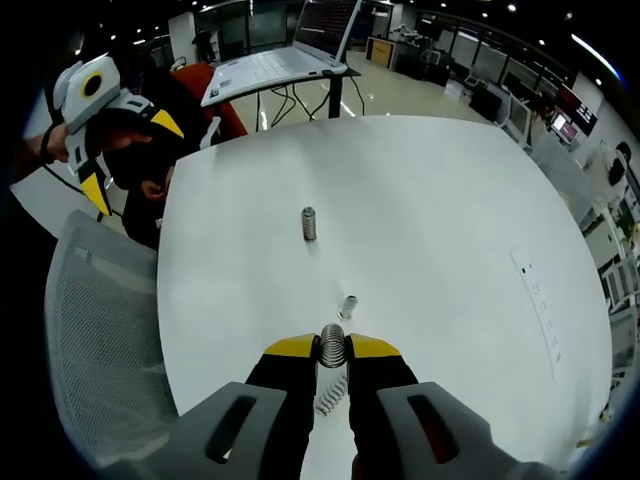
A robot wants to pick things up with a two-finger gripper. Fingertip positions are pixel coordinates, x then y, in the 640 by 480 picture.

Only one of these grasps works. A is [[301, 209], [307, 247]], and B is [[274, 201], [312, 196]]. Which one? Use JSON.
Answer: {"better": "A", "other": "misses"}

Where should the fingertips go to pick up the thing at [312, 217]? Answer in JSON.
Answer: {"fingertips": [[301, 209], [317, 247]]}

